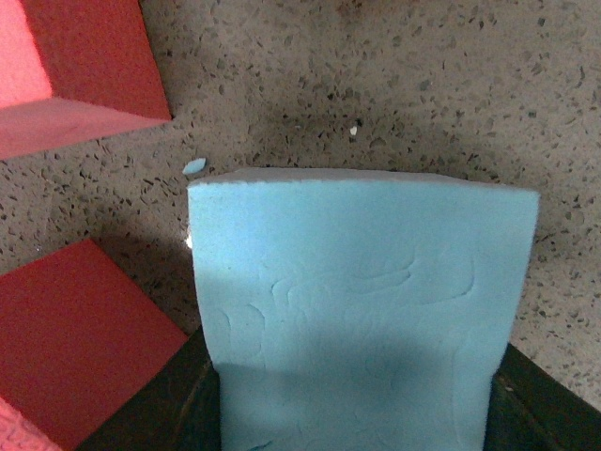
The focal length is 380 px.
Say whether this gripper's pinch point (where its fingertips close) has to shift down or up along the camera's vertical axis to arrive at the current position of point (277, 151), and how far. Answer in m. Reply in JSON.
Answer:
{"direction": "up", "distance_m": 0.043}

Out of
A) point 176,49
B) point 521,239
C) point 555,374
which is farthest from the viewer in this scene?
point 555,374

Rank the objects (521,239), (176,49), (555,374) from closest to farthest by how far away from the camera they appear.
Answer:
(521,239)
(176,49)
(555,374)

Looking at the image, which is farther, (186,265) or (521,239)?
(186,265)

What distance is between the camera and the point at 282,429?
0.071m

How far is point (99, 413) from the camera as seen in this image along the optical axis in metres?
0.082

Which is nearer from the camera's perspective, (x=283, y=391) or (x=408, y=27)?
(x=283, y=391)

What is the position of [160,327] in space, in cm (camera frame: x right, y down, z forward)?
(-4.5, 3.1, 12.0)

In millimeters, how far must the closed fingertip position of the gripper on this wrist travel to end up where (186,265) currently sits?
52

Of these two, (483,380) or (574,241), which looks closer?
(483,380)

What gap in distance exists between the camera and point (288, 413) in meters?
0.070

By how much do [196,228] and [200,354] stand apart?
0.025 meters

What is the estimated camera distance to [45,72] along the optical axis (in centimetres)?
5.9

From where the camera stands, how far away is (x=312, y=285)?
0.215 ft

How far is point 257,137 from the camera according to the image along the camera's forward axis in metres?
0.116

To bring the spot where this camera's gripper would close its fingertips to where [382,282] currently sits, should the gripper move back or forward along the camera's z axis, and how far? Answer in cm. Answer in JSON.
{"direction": "back", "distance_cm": 3.7}

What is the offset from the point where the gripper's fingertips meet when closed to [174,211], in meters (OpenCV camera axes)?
(-0.050, -0.025, 0.018)

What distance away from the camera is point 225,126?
0.377 ft

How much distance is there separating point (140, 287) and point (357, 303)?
86 millimetres

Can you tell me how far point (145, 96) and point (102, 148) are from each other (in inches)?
1.14

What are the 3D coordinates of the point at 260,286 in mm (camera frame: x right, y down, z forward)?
(-7, 10, 66)

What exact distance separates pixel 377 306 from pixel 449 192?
0.023 m

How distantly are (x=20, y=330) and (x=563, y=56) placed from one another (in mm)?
162

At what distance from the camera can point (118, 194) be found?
11.8cm

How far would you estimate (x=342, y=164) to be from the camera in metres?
0.118

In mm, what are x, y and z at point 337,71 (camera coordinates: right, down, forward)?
(11, -48, 113)
